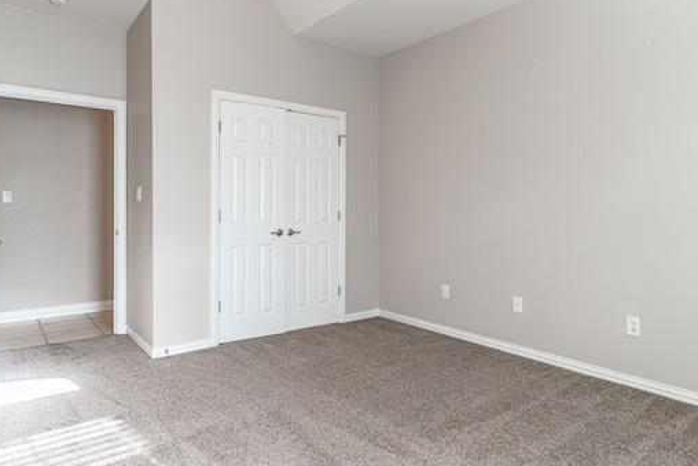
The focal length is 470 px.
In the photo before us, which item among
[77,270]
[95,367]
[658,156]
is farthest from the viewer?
[77,270]

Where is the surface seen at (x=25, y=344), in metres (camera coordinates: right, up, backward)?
(-2.66, -0.91, -3.95)

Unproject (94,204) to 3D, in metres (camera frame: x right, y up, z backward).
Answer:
(-2.78, 0.32, -5.19)

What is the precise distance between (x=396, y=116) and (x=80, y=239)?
11.9 feet

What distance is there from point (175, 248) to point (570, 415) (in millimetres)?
2898

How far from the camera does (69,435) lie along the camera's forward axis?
2.35m

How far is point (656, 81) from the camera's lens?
276cm

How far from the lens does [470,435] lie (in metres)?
2.30

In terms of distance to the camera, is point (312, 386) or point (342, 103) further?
point (342, 103)

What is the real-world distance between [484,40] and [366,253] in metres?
2.25

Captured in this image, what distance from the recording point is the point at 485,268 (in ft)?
12.5

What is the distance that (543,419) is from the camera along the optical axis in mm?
2466

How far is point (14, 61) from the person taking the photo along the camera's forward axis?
144 inches

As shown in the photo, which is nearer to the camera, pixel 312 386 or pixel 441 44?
pixel 312 386

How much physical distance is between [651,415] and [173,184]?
344 cm

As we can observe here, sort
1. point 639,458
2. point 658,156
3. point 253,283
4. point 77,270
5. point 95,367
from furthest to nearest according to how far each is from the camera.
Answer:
point 77,270
point 253,283
point 95,367
point 658,156
point 639,458

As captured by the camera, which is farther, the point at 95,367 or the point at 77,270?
the point at 77,270

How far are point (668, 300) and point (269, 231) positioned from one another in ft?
9.71

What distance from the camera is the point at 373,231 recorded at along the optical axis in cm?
485

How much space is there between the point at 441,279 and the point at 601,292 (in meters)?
1.39

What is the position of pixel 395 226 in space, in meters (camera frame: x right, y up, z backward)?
(0.46, 0.07, -4.68)

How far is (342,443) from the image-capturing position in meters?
2.23

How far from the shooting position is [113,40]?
4.09m
